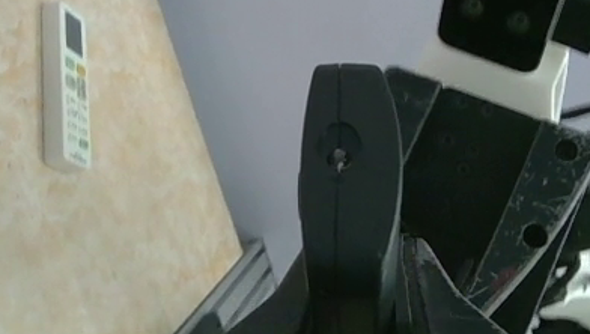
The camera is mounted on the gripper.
Out of the spot at pixel x=36, y=217 and the spot at pixel x=91, y=8, closest to the camera is the spot at pixel x=36, y=217.
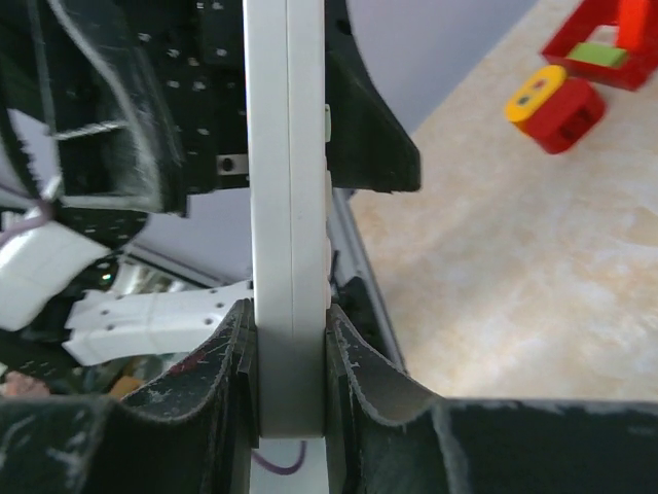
Out of the spot at pixel x=47, y=206 and the spot at pixel x=250, y=430, closest to the camera is the spot at pixel x=250, y=430.
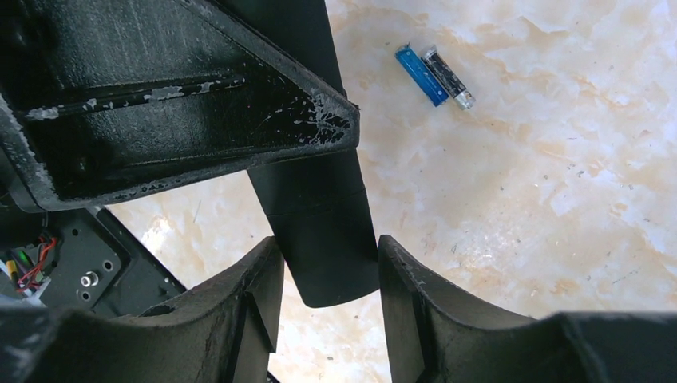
Out of the spot at pixel x=512, y=174 and the spot at pixel x=427, y=315, closest to the camera is the spot at pixel x=427, y=315.
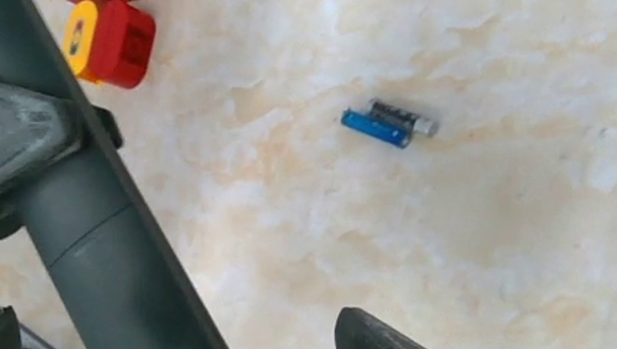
Out of the spot at pixel x=262, y=178 and the spot at pixel x=498, y=325, closest to the camera is the spot at pixel x=498, y=325.
